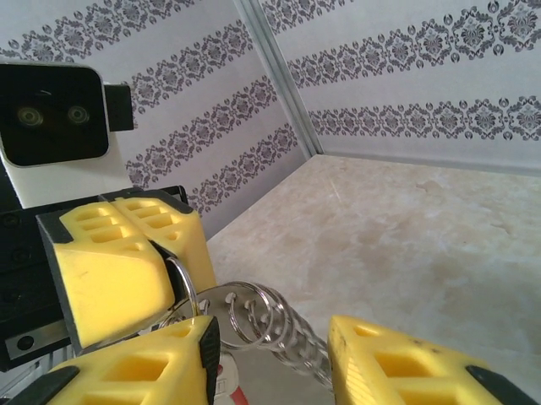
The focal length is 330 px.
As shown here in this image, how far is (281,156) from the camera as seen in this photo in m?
0.895

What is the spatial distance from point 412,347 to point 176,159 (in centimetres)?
73.3

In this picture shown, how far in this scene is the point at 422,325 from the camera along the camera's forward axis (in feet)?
1.221

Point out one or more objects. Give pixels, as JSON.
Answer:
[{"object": "red key", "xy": [240, 396]}]

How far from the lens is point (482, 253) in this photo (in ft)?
1.350

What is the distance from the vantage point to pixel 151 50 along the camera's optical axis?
677 millimetres

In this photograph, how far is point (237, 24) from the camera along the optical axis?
0.759 meters

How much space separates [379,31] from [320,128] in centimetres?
31.7

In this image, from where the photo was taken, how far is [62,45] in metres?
0.597

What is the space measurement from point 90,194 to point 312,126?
775 millimetres

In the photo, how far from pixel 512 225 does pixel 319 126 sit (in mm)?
532

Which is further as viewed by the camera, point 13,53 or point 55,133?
point 13,53

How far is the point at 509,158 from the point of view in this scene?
52.7cm

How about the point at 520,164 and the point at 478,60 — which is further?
the point at 520,164

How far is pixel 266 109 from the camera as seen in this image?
842 millimetres

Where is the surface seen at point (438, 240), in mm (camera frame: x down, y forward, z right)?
(49, 461, 234)

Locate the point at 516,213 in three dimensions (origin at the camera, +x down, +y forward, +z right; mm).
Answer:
(10, 436, 325)

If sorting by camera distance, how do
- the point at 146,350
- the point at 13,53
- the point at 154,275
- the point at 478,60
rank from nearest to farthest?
1. the point at 146,350
2. the point at 154,275
3. the point at 478,60
4. the point at 13,53
